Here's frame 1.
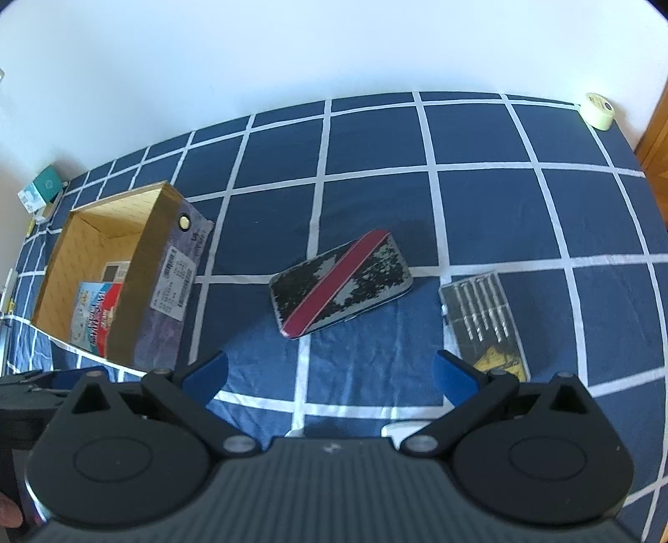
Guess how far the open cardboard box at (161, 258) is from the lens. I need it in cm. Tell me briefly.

Somewhere near 34.8 centimetres.

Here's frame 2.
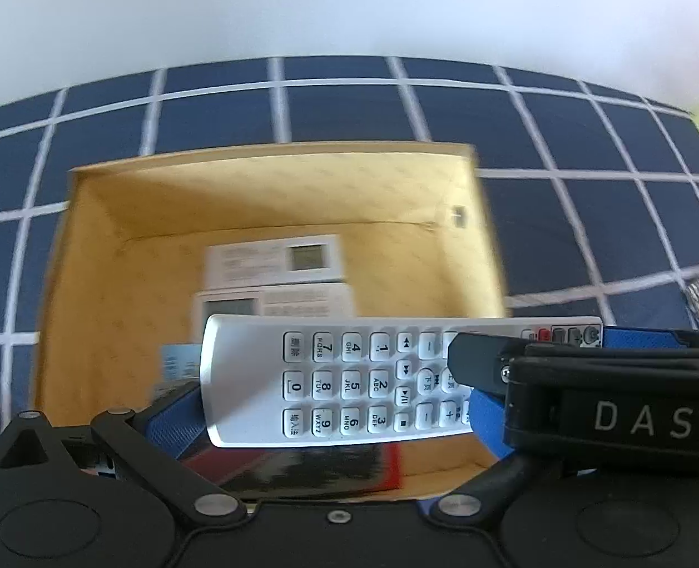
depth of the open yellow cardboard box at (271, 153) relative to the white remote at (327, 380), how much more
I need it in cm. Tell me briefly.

15.4 centimetres.

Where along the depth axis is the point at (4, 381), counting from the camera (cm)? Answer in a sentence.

It's roughly 29.3 centimetres from the lens.

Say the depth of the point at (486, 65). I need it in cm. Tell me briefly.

50.4 centimetres or so.

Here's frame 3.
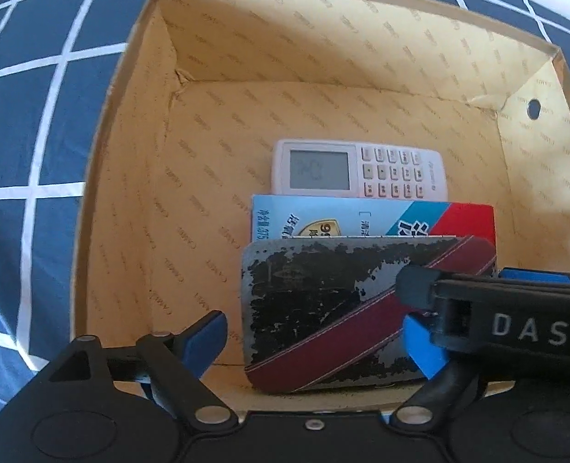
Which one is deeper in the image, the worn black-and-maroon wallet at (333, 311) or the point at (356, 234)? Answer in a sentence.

The point at (356, 234) is the farther one.

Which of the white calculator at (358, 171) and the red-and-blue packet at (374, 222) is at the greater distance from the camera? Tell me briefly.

the white calculator

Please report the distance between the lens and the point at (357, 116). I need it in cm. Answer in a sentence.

Its depth is about 27.0 centimetres.

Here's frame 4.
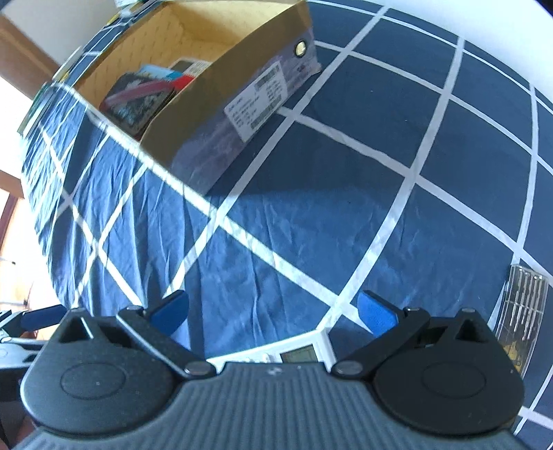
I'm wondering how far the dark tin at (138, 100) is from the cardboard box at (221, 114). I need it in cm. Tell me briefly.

Roughly 12.5 centimetres.

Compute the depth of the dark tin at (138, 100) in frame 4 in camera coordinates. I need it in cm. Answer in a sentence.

It's about 25.2 centimetres away.

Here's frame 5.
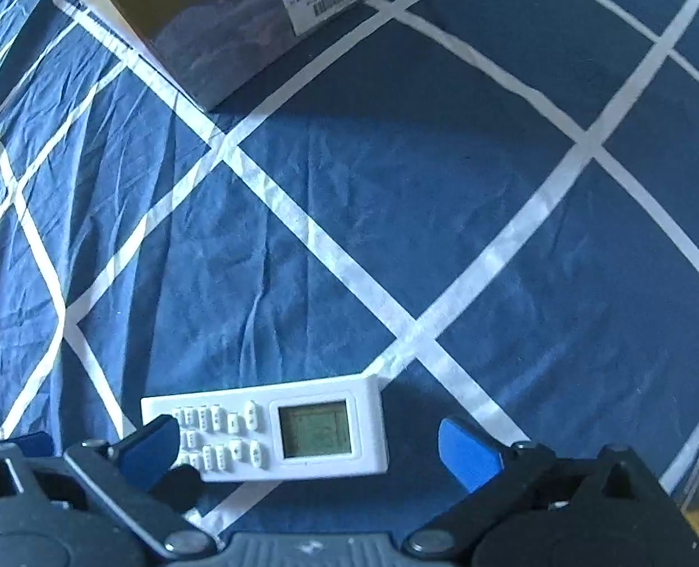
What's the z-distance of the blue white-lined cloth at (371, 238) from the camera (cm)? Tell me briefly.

Around 20.4 centimetres.

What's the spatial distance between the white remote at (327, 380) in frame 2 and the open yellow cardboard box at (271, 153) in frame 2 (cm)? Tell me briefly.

Best guess: 20.5 centimetres.

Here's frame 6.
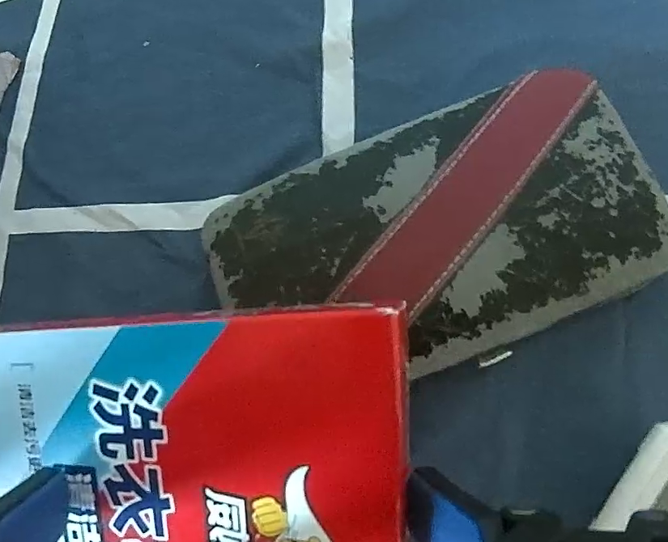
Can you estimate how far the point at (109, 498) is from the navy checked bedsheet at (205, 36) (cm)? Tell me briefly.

Around 19.7 centimetres, point to point.

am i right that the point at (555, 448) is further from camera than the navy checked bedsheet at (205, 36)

Nope

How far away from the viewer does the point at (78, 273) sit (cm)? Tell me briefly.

Roughly 22.9 centimetres from the viewpoint.

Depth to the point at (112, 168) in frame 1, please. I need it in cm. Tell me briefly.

65.0 centimetres.

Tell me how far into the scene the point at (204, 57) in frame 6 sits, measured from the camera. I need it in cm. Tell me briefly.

Close to 24.3 centimetres.

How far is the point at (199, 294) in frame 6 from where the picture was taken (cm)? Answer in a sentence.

Its depth is about 21.6 centimetres.

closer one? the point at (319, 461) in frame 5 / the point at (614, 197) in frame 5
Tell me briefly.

the point at (319, 461) in frame 5

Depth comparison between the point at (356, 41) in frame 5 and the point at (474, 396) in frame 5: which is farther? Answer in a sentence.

The point at (356, 41) in frame 5 is the farther one.

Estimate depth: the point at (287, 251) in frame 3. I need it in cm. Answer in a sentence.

It's about 16.8 centimetres away.

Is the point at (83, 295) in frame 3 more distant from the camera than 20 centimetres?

Nope

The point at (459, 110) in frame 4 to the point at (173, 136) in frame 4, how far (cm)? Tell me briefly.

Approximately 33.3 centimetres.

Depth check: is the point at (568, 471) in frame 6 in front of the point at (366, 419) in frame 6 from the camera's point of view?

Nope

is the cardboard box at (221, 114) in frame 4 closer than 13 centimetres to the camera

Nope

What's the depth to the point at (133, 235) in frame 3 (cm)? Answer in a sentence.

It's 20.8 centimetres away.

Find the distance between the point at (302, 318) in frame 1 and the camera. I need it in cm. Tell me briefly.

Maybe 32.5 centimetres.

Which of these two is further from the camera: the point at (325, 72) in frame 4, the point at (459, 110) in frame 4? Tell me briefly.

The point at (325, 72) in frame 4.

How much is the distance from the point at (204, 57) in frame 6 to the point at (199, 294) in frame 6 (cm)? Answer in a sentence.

They're about 10.5 centimetres apart.

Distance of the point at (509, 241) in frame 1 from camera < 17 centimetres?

Nope

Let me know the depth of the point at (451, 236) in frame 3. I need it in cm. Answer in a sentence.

I'd estimate 18.2 centimetres.

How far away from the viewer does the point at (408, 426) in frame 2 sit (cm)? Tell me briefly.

Estimated at 13.9 centimetres.

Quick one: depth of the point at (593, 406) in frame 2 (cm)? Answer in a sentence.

The camera is 6.9 centimetres from the point at (593, 406) in frame 2.

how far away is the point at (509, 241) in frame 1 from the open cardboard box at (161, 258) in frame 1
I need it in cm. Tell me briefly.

Estimated: 41.9 centimetres.

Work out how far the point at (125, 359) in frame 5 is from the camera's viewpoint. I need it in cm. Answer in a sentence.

Its depth is about 21.0 centimetres.

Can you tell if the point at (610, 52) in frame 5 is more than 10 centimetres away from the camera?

Yep

